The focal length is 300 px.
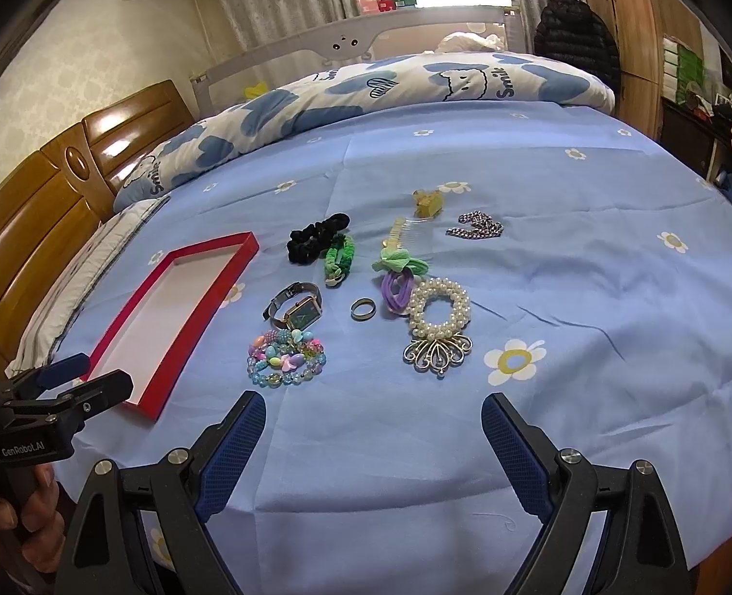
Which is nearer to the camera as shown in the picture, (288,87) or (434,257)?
(434,257)

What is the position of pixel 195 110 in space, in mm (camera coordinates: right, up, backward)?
(-1087, 1213, -1396)

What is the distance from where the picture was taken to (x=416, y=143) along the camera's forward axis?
0.572 m

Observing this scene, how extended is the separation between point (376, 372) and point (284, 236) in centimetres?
27.6

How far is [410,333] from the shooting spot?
0.795 ft

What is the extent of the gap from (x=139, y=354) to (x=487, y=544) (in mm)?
428

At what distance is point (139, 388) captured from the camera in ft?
0.865

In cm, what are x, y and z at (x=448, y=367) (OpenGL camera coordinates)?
(6.0, -5.1, -20.9)

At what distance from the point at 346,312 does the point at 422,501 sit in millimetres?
179

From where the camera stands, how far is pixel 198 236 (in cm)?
52.1

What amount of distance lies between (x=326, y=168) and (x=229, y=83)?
1.501m

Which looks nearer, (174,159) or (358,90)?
(358,90)

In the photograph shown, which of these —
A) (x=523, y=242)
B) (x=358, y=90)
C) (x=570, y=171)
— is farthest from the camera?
(x=358, y=90)

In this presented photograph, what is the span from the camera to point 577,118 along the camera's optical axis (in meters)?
0.597

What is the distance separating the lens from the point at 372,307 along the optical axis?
0.893 feet

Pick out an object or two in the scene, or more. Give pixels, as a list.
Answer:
- bead bracelet [285, 360]
- wooden headboard [51, 184]

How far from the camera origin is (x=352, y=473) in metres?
0.164

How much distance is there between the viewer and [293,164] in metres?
0.654
